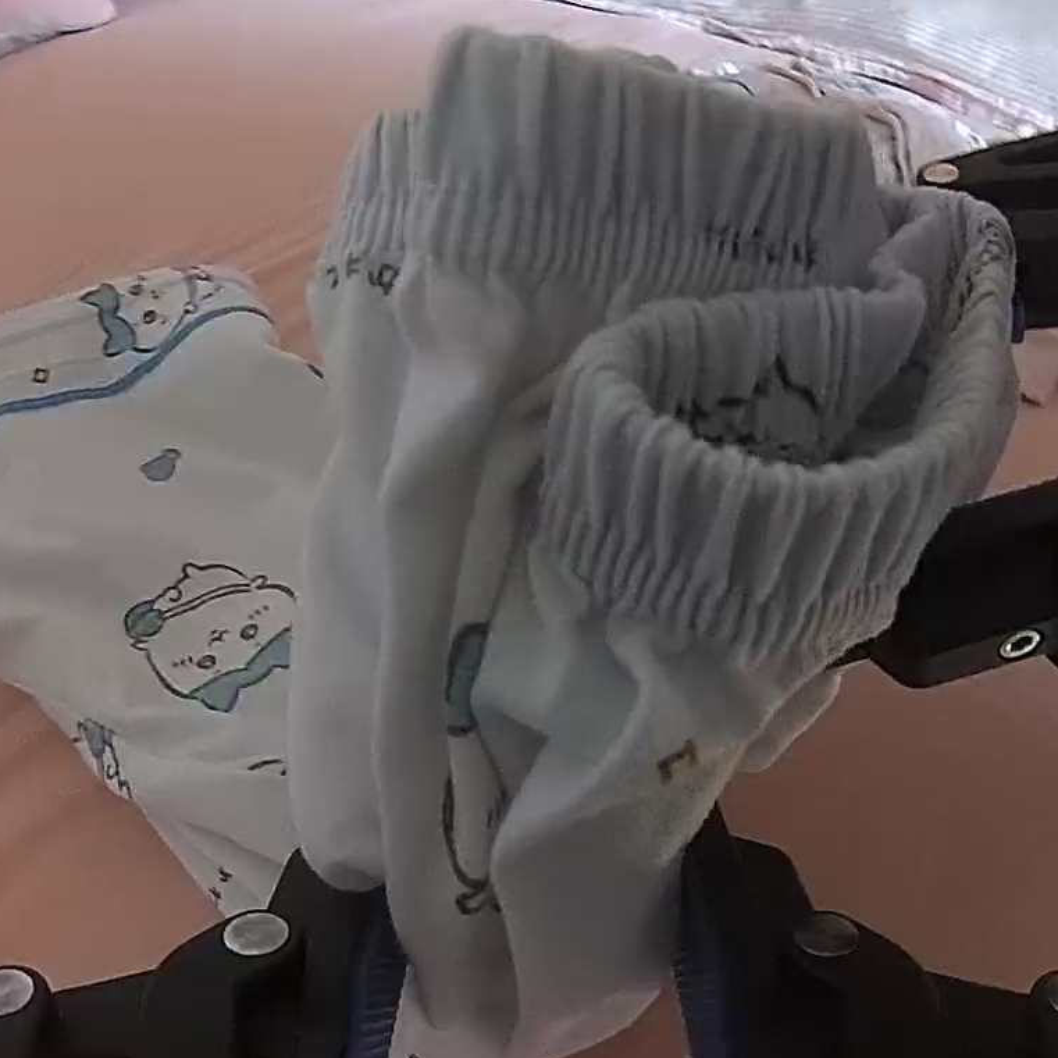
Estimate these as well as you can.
> will need to grip the ribbed elastic waistband at (690, 491), how wide is it
I need it in millimetres. Roughly is fine. Just the number.
31
